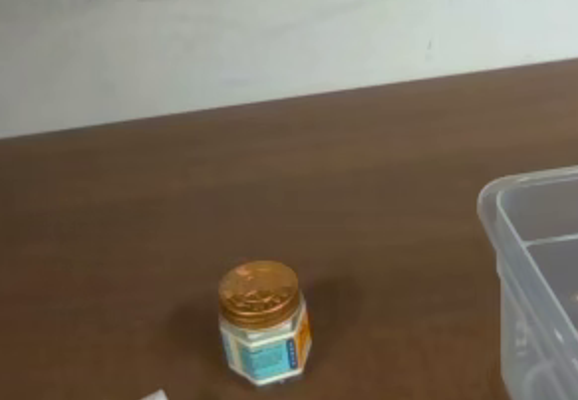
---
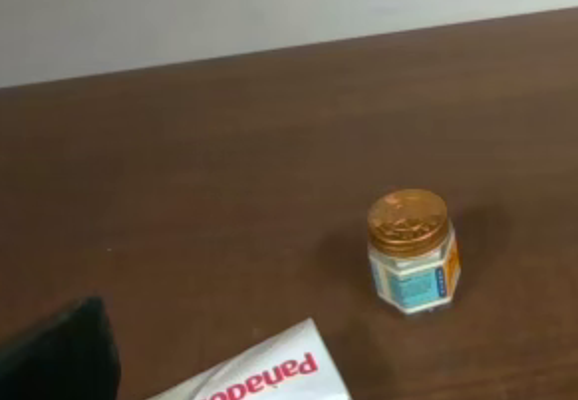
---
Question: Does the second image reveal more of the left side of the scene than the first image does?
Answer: yes

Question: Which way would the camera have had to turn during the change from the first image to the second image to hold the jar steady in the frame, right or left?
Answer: right

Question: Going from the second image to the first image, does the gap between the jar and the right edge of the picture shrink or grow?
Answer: grow

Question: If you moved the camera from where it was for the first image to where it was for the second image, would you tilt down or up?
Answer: down

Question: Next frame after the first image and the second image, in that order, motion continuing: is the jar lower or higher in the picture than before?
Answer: higher

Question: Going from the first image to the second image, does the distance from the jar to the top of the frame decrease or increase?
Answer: decrease

